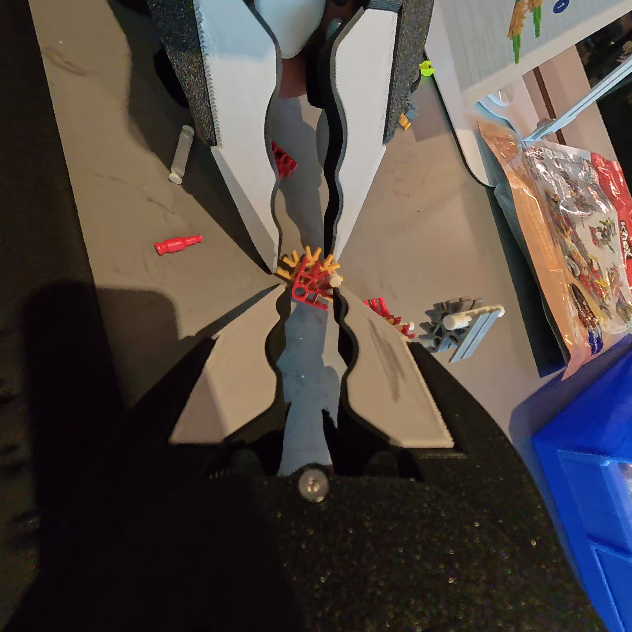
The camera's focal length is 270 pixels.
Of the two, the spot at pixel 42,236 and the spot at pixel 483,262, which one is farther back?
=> the spot at pixel 483,262
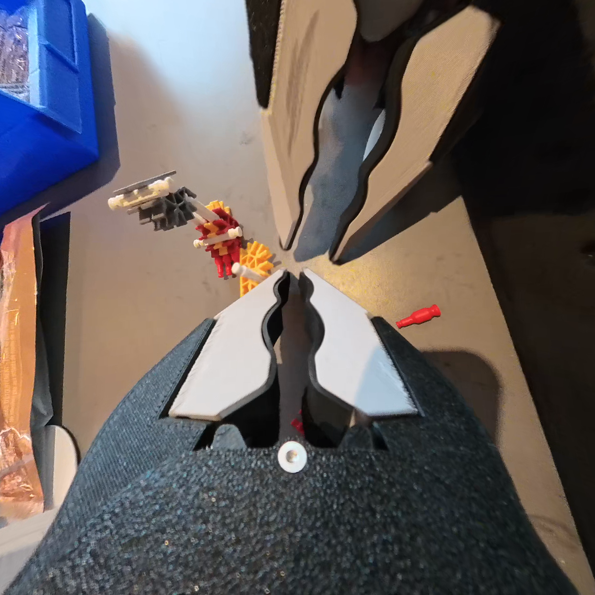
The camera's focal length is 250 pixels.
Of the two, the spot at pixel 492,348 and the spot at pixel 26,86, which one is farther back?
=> the spot at pixel 26,86
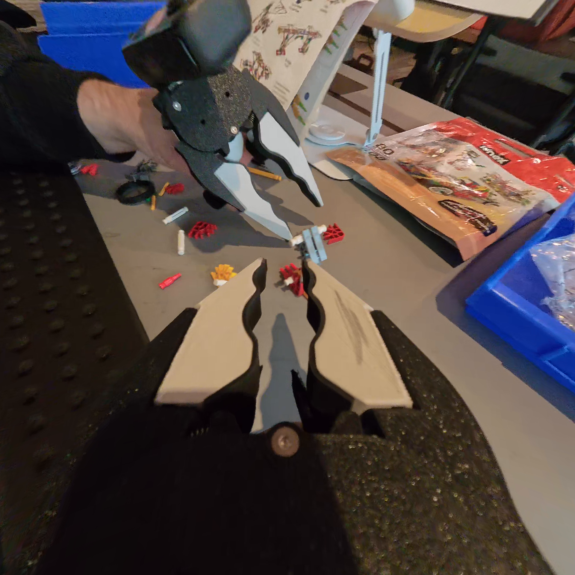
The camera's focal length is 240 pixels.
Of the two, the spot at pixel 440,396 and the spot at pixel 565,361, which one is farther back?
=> the spot at pixel 565,361
